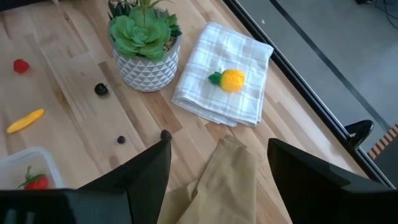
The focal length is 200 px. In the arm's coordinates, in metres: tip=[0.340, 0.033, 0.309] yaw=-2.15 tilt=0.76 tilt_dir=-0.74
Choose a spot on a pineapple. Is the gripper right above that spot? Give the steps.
Pineapple: at (231, 80)
Where the gripper would land: (184, 181)
Gap right in the image ≈ 0.089 m
Gap up in the image ≈ 0.207 m
Image right, in the arm's axes = (cos(yaw), sin(yaw)) = (cos(-2.15), sin(-2.15)) = (-0.547, -0.837)
Image up, in the arm's axes = (-sin(yaw), cos(yaw)) = (0.837, -0.547)
Move = gap right × image right + gap up × image up = 0.089 × (-0.547, -0.837) + 0.207 × (0.837, -0.547) = (0.125, -0.188) m
New position = tip + move = (0.340, 0.033) + (0.125, -0.188) = (0.465, -0.155) m
Distance to move = √(0.125² + (-0.188)²) = 0.226 m
Lined up (within 0.02 m)? 0.226 ≥ 0.02, so no
